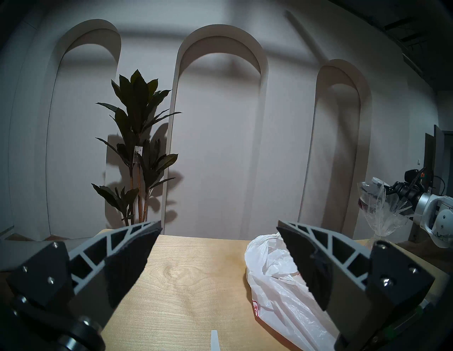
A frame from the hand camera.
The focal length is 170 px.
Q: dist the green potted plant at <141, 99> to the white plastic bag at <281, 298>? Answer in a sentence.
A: It's about 1247 mm.
